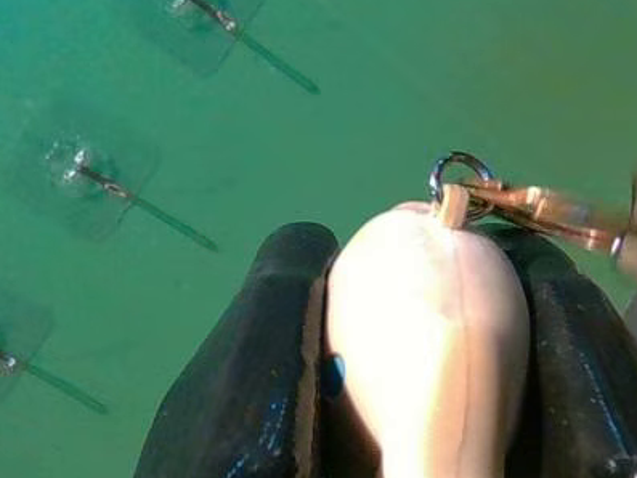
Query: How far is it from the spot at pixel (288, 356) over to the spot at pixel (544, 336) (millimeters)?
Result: Somewhere around 28 mm.
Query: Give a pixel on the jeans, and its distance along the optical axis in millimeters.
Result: The camera can't see the jeans from here.
